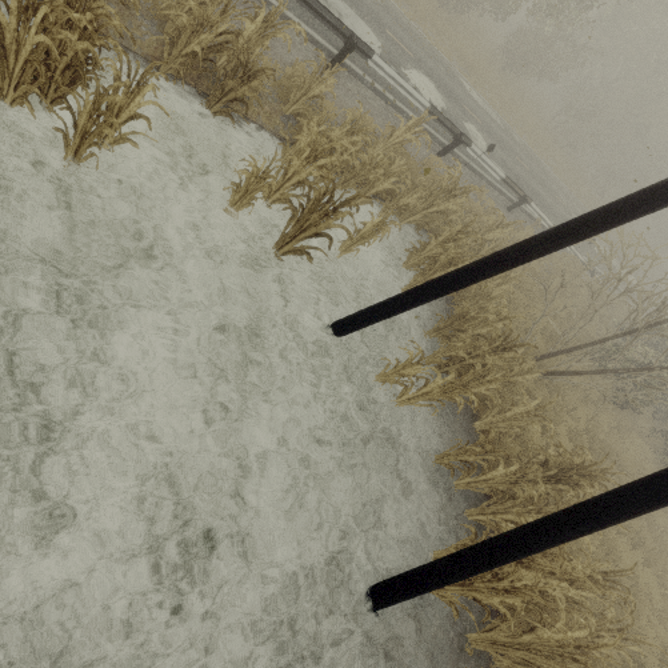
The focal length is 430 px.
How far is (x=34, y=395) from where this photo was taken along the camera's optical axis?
3.87m

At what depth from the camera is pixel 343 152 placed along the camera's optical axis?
785cm

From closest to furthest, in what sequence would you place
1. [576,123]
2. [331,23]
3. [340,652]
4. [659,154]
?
1. [340,652]
2. [331,23]
3. [576,123]
4. [659,154]

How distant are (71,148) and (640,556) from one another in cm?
1510

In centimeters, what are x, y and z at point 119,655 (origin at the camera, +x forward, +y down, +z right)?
(372, 278, -188)

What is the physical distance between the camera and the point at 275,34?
620 centimetres

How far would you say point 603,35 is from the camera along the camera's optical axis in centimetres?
3285

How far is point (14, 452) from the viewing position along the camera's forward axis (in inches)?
143

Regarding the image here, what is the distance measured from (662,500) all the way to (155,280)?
5.59 meters

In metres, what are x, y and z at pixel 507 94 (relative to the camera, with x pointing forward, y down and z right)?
(27.42, -15.36, 10.90)

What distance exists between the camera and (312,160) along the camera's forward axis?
637 centimetres

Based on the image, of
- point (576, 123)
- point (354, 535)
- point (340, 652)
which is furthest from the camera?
point (576, 123)

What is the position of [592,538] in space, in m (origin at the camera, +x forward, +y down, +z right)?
(10.88, 4.73, 5.97)

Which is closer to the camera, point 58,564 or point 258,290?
point 58,564

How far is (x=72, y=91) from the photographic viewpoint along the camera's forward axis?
14.4 ft

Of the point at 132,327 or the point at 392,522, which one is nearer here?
the point at 132,327

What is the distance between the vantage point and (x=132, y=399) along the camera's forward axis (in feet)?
14.8

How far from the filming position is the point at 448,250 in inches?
347

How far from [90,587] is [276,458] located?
2.41m

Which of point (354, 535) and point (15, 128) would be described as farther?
point (354, 535)

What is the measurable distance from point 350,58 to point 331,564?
1162 cm

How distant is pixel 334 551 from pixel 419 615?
1745 millimetres
